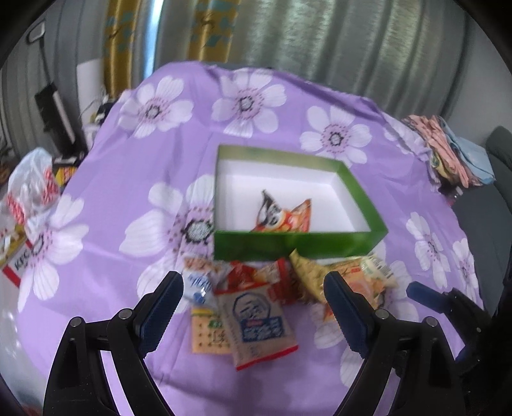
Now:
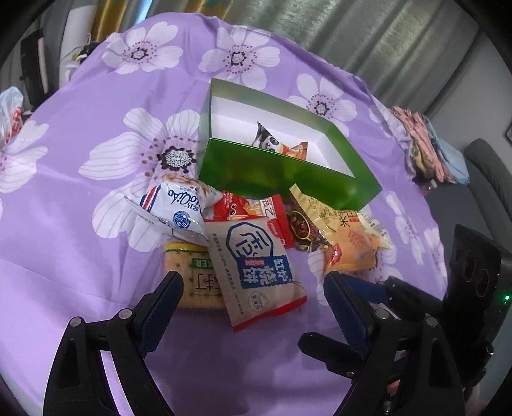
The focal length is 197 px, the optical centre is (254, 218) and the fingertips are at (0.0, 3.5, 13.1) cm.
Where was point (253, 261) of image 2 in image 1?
[253, 322]
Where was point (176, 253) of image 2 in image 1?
[199, 317]
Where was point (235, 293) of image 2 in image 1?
[237, 346]
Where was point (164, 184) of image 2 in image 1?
[185, 271]
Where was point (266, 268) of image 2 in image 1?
[263, 327]
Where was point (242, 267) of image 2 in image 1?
[244, 327]
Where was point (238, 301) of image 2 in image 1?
[239, 351]
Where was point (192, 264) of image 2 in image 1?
[210, 324]
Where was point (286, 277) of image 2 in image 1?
[280, 332]
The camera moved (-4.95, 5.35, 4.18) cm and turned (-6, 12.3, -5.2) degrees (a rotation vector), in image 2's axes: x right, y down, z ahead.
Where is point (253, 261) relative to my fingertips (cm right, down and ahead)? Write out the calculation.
In image 1: (253, 322)
Lens distortion: noticeable, but triangulation still works here
Corrected for the turn = (253, 322) rotated by (6, -12.3, 5.2) degrees = (203, 297)
Parallax in x = 203 − 253 = -50 px
Pixels from centre = 203 − 254 = -51 px
Depth = (focal length × move right − pixels from centre × move ahead) / parallax = (197 × (-4.95) − (-51) × 4.18) / (-50) = (-975.15 − (-213.18)) / (-50) = -761.97 / (-50) = 15.2 cm
Right of the camera = (x − centre x) × depth / focal length = (253 − 254) × 15.2 / 197 = -0.1 cm
Down from the camera = (y − centre y) × depth / focal length = (261 − 218) × 15.2 / 197 = 3.3 cm
Offset = (right, down, depth) − fingertips = (-0.1, 3.3, 15.2) − (0.0, 3.5, 13.1) = (-0.1, -0.2, 2.1) cm
Between the fingers? no
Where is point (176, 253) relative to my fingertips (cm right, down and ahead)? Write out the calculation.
In image 1: (199, 317)
Lens distortion: too large to triangulate
Depth by eye ≈ 14.1 cm
Right of the camera ≈ -5.9 cm
Down from the camera ≈ 2.7 cm
Offset = (right, down, depth) − fingertips = (-5.9, 2.7, 14.1) − (0.0, 3.5, 13.1) = (-5.9, -0.8, 1.0) cm
Between the fingers? no
